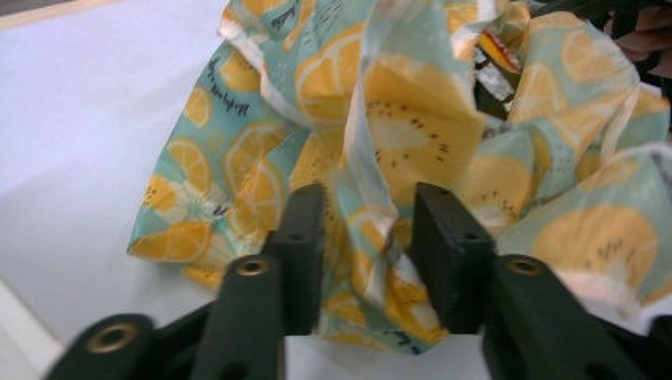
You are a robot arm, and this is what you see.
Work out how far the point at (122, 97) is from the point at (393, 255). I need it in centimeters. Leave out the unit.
23.8

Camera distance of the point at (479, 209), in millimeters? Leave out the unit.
124

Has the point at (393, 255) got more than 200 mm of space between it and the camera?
no

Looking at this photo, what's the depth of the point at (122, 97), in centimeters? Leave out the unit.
24.6

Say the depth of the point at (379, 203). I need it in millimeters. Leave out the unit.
97

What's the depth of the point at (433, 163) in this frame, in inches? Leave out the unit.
4.2

